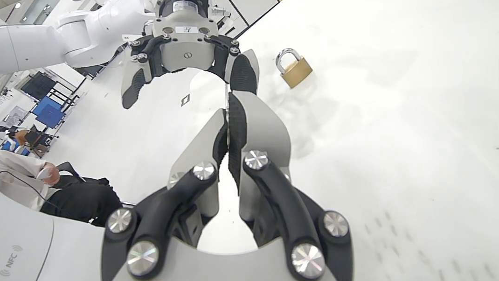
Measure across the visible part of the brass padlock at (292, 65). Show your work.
True size ≈ 4.2 cm
Edge pixels: (281, 74), (303, 57)
Apparent size = √((303 − 281)² + (74 − 57)²) = 28 px
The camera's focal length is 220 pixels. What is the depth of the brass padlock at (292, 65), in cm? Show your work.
Distance from the camera = focal length × true size ÷ apparent size = 220 × 4.2 ÷ 28 = 33.0 cm
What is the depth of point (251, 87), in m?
0.218
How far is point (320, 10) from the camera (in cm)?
44.5
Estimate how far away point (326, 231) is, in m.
0.071
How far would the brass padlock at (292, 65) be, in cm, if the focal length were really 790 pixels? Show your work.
Distance from the camera = focal length × true size ÷ apparent size = 790 × 4.2 ÷ 28 = 118.5 cm
